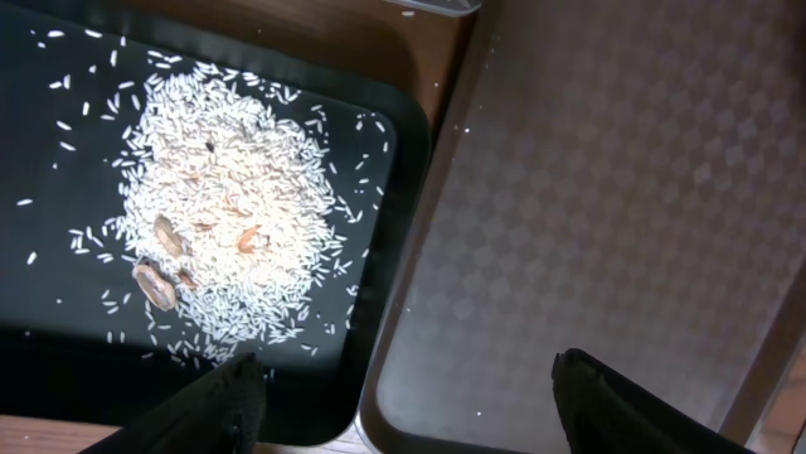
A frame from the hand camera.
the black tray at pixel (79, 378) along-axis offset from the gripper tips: 8.2 centimetres
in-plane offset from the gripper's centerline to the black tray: left by 16.8 centimetres, down by 9.0 centimetres
